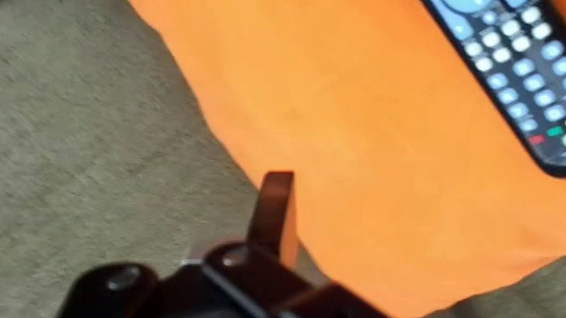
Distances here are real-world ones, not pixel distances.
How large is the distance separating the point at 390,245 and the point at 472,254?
5.0cm

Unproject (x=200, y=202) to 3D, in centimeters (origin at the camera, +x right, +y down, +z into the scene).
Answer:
(-5.7, 3.0, 46.0)

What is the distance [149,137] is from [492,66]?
25.4 cm

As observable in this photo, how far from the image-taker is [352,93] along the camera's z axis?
0.342 meters

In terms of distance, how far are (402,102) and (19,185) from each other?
24.4 centimetres

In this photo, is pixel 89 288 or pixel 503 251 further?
pixel 503 251

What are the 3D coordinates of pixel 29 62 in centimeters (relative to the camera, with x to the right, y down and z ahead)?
(-16.8, -6.6, 44.2)

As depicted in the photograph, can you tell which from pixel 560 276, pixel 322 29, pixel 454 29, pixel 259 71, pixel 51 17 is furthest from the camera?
pixel 560 276

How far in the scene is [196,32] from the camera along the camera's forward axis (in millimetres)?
367

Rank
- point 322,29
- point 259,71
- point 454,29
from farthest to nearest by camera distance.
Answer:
point 259,71
point 322,29
point 454,29

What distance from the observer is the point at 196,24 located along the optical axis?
1.193ft

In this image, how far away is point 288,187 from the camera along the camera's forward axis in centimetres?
14.8

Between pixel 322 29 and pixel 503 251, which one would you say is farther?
pixel 503 251

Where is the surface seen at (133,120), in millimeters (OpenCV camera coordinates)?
(-103, -28, 455)

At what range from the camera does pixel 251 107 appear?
0.377m

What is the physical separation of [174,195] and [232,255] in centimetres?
34.3

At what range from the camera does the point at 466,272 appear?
0.385 metres

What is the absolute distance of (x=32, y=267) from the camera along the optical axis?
407 mm

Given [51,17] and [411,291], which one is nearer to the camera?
[411,291]

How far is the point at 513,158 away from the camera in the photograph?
1.059 feet

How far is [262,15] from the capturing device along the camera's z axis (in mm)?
338

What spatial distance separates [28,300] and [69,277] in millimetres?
25

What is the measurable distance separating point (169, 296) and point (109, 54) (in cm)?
37.6
